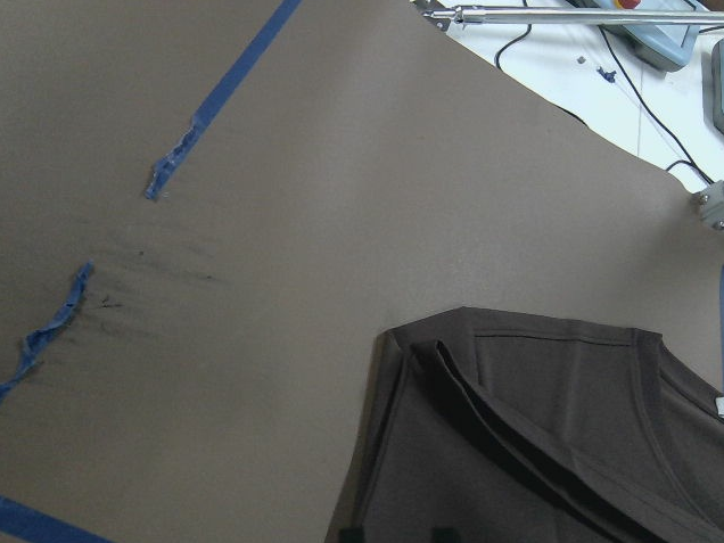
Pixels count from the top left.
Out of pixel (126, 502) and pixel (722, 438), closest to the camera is pixel (126, 502).
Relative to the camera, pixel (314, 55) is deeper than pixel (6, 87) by 93 mm.
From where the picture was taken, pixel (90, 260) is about 241 mm away.
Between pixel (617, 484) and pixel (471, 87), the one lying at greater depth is pixel (471, 87).
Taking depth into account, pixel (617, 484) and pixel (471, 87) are 290 mm apart.
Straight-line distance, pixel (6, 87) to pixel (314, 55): 179 mm.
